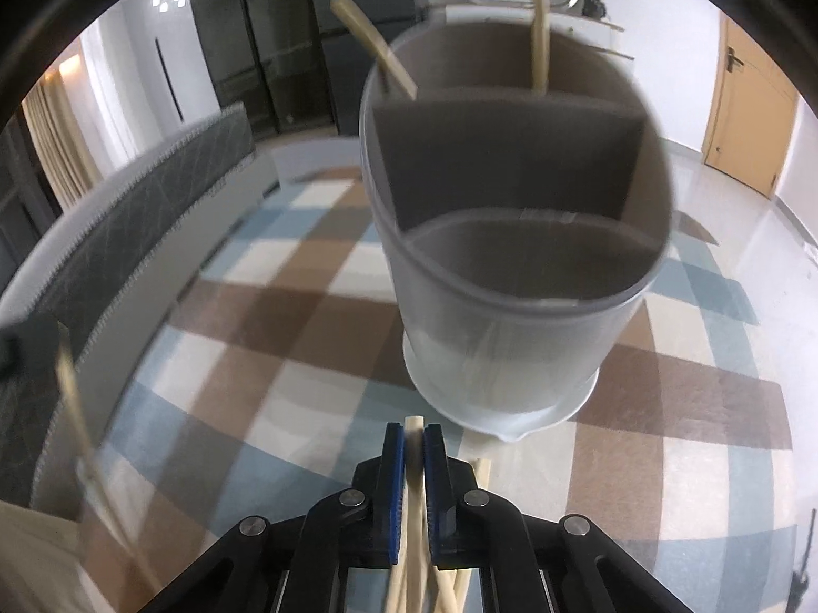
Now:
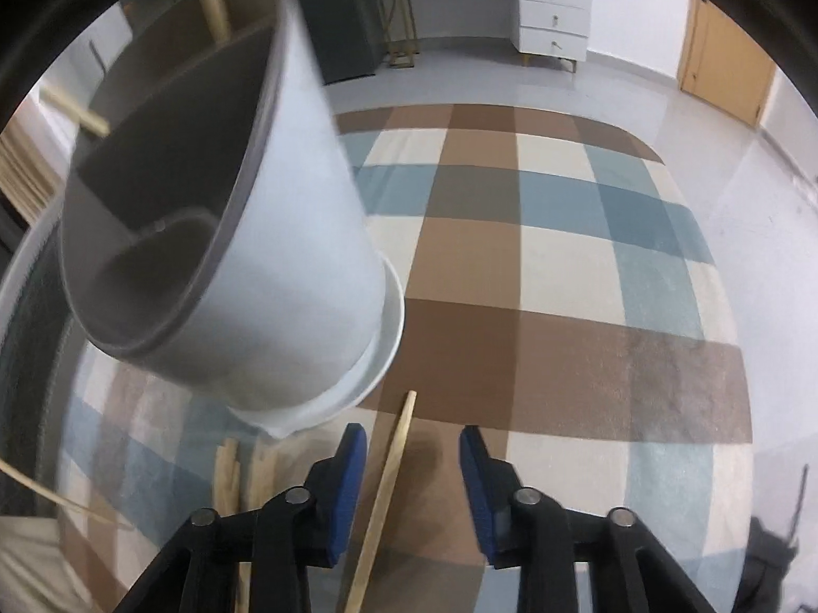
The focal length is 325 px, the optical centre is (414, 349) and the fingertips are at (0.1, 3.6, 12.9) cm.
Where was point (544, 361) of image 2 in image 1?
[675, 387]
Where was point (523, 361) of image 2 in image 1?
[664, 387]
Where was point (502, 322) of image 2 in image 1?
[648, 359]
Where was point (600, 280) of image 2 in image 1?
[697, 335]
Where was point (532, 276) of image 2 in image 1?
[658, 330]
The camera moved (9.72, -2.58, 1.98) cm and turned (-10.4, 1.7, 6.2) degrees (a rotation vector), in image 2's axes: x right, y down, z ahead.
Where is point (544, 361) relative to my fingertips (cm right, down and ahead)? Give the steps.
Match in image 1: (675, 387)
Lens distortion: too large to triangulate
Estimated depth ≈ 13.5 cm
Right of the camera ≈ 5.7 cm
Down from the camera ≈ 0.5 cm
Offset = (right, down, depth) − fingertips = (5.7, 0.5, 13.5) − (0.1, 3.6, 12.9) = (5.6, -3.1, 0.6) cm
If I closed now, would that point be between the fingertips? no
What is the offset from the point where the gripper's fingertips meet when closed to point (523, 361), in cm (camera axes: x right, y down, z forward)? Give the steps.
Match in image 1: (664, 387)
Lens distortion: too large to triangulate
Estimated depth ≈ 13.6 cm
Right of the camera = (x − centre x) × depth / focal length = (523 − 414) × 13.6 / 325 = 4.6 cm
Down from the camera = (y − centre y) × depth / focal length = (361 − 349) × 13.6 / 325 = 0.5 cm
Offset = (right, down, depth) − fingertips = (4.6, 0.5, 13.6) − (0.1, 3.6, 12.9) = (4.5, -3.1, 0.7) cm
If I closed now, would that point be between the fingertips? no
